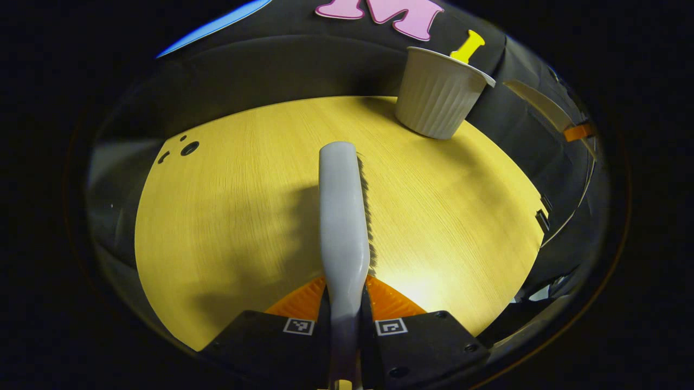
Looking at the yellow desktop at (x=239, y=216) and the spot at (x=374, y=310), the camera sits closer to the spot at (x=374, y=310).
The depth of the spot at (x=220, y=193) is 0.183 meters.
Measured from the camera, the spot at (x=216, y=186) is 0.186 meters away.
The yellow desktop at (x=239, y=216) and the spot at (x=230, y=163) sit about 0.100 meters from each other.
The distance from the camera to the spot at (x=249, y=293) is 0.131 meters.
Of the spot at (x=351, y=304) and the spot at (x=230, y=163), the camera is closer to the spot at (x=351, y=304).
From where the picture was taken, the spot at (x=250, y=242) is about 0.160 meters away.
